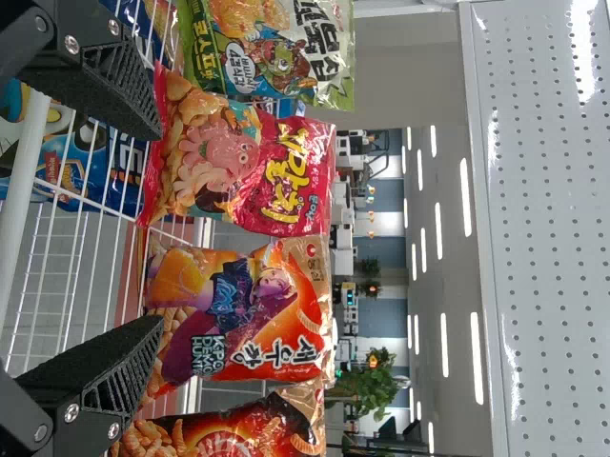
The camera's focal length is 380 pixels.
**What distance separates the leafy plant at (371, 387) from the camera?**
The distance from the camera to the leafy plant at (371, 387) is 611.6 cm.

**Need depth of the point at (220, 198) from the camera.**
The depth at the point at (220, 198) is 37.8 cm.

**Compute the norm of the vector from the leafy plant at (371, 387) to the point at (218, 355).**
The segment joining the leafy plant at (371, 387) and the point at (218, 355) has a length of 638.7 cm.

